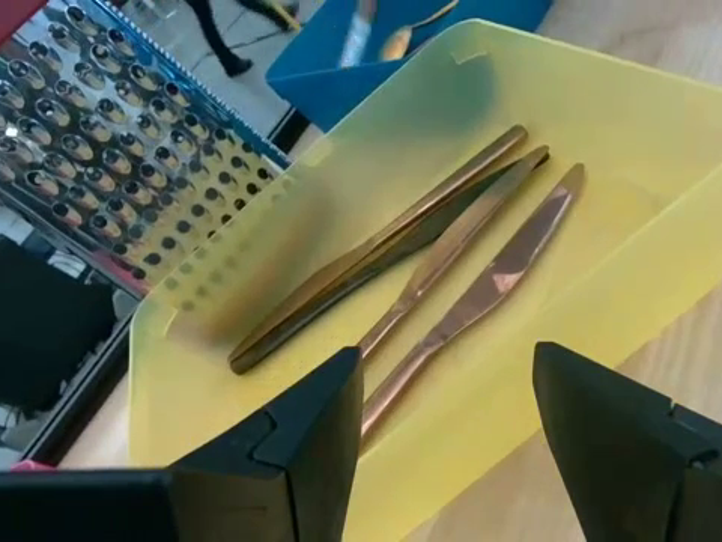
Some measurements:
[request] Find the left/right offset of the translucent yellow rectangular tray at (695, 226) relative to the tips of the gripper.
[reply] 79 mm right.
